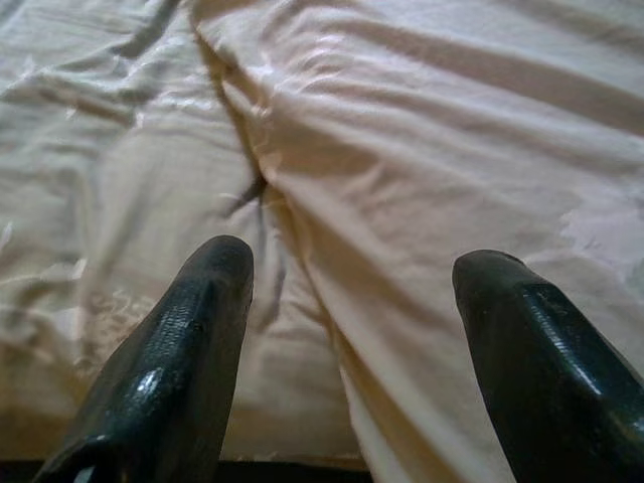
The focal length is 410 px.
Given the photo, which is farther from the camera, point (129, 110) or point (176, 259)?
point (129, 110)

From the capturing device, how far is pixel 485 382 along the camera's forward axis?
0.086 meters

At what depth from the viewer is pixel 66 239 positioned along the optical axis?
0.287m

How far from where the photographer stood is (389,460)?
0.216m

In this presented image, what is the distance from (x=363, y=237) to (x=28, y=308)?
0.222 metres

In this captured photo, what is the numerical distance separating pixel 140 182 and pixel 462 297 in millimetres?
290

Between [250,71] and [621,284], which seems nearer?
[621,284]

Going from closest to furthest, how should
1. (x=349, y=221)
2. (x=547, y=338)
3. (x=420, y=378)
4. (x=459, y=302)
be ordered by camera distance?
(x=547, y=338) → (x=459, y=302) → (x=420, y=378) → (x=349, y=221)

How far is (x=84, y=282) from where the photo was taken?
275 mm

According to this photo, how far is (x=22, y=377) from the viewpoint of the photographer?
256mm

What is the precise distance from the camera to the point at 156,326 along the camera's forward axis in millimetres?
64

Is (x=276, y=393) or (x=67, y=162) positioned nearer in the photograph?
(x=276, y=393)

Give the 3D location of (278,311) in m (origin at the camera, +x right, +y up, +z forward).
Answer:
(-0.033, -0.050, 0.289)

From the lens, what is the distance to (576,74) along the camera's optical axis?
0.876 feet

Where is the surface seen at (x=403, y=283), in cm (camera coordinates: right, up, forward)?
(4.2, -2.2, 21.5)

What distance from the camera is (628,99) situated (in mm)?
259

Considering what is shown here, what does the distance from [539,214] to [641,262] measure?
0.183 ft

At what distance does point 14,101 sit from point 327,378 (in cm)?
34.4

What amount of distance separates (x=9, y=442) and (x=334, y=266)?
0.250 metres

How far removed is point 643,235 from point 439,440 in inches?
6.15

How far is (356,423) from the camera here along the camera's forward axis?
242 millimetres

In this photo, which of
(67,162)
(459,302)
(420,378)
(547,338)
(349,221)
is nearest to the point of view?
(547,338)

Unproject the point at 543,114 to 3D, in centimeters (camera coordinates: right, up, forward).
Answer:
(14.0, 8.1, 25.6)
